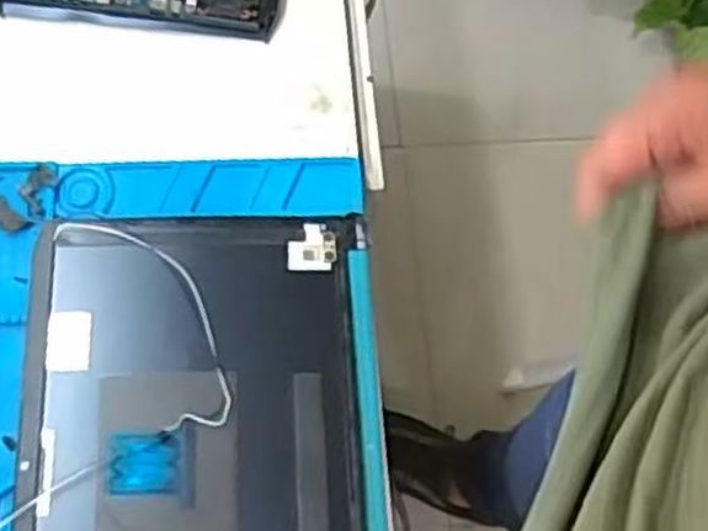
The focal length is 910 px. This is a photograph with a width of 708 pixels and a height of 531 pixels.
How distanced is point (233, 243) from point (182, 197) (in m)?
0.056

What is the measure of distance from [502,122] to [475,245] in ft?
0.815

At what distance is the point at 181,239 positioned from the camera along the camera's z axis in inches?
27.27

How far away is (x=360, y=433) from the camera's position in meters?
0.672

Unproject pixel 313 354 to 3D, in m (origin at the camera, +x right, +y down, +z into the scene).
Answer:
(-0.031, 0.064, 0.683)

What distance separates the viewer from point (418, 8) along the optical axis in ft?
5.594

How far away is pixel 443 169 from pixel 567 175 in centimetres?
20.4

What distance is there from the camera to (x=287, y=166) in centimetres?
72.4

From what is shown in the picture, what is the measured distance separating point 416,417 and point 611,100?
691mm

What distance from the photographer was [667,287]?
404 mm

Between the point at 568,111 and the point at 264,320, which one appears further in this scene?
the point at 568,111

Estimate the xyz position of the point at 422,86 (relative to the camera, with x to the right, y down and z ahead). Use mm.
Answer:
(122, -321, 1625)

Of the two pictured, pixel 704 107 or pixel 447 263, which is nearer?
pixel 704 107

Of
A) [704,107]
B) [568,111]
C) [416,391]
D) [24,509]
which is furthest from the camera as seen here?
[568,111]

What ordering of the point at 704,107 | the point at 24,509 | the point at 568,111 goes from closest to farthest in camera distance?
1. the point at 704,107
2. the point at 24,509
3. the point at 568,111

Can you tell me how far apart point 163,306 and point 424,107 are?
1.005 meters

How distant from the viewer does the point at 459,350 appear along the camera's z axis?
1.455m

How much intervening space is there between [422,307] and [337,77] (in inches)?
29.51

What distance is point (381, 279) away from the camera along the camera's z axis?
1460 mm

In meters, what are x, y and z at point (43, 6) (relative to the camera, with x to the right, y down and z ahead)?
(-0.268, -0.224, 0.749)

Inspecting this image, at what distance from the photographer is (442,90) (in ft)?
5.359

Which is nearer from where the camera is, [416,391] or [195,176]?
[195,176]

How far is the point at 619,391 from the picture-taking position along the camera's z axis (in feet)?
1.261
